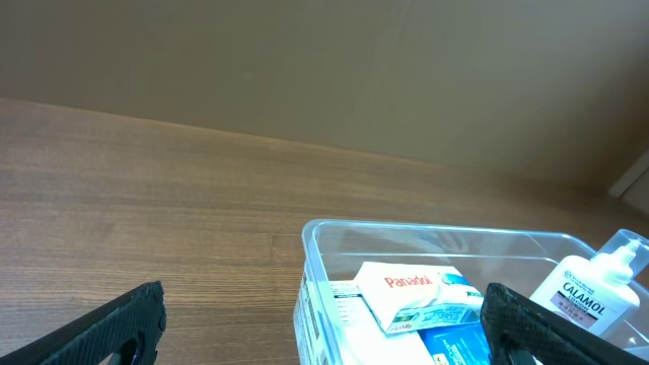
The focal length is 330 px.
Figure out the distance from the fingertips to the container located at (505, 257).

About 32.8 centimetres.

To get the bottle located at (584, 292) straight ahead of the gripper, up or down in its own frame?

Down.

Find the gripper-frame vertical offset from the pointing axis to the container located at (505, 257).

15.6 centimetres down.

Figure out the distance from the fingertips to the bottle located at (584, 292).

About 30.8 centimetres.

